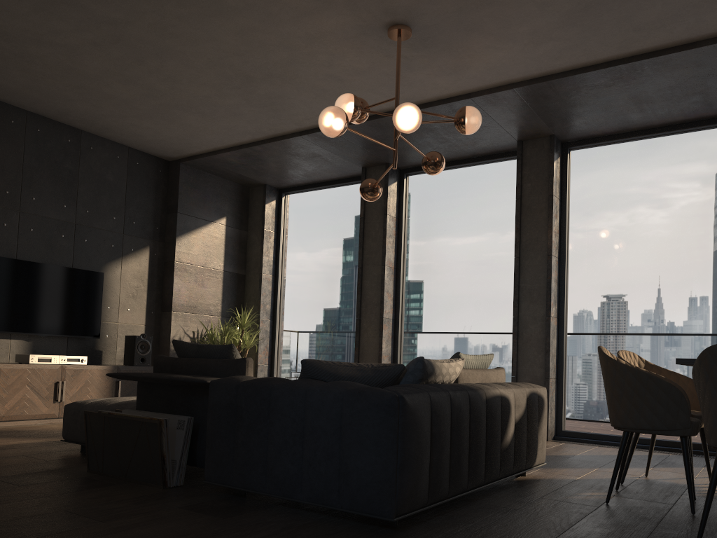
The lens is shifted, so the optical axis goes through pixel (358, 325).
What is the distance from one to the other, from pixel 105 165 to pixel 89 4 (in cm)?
284

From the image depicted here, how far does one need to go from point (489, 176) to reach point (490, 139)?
0.54 metres

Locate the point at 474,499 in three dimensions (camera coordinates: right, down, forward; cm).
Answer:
(60, 91, 322)

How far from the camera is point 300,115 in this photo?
602cm

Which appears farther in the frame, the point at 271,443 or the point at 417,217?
the point at 417,217

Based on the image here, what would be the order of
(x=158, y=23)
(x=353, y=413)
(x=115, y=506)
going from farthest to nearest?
(x=158, y=23), (x=115, y=506), (x=353, y=413)

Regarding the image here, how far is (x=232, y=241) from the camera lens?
26.9 feet

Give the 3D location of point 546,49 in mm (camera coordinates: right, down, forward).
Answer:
(1394, -2048, 4585)

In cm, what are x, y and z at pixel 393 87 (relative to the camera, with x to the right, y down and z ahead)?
(30, -205, 531)

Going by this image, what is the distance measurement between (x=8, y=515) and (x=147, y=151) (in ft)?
18.3

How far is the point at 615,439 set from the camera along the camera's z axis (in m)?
5.84

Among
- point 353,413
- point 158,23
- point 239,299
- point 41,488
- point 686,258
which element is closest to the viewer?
point 353,413

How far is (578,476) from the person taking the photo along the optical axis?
4036 millimetres

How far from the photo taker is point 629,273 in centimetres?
591

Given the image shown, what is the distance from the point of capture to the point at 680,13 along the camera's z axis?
4.06m

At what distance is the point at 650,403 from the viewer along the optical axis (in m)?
3.15

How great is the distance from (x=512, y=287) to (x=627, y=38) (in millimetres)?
2722

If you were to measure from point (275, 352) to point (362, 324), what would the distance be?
160cm

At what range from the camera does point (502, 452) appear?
11.1ft

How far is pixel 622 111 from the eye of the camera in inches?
217

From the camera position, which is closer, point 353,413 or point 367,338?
point 353,413

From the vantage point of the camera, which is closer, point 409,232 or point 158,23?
point 158,23

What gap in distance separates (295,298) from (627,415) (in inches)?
218
